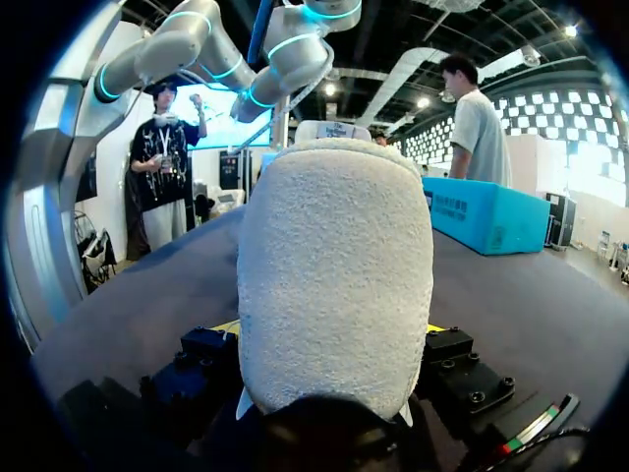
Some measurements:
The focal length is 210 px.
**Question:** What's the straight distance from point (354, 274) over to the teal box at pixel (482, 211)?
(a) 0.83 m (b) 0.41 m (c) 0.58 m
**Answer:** b

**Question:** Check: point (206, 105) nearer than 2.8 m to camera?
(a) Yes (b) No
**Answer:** a

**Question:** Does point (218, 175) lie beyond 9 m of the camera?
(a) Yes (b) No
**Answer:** b

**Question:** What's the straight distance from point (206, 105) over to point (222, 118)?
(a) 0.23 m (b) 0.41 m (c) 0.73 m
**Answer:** a

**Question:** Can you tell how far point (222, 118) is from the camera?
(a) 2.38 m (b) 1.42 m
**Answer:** b

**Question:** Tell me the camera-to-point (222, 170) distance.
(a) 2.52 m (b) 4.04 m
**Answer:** b

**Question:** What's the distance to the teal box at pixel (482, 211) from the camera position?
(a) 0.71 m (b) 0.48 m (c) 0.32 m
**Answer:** c

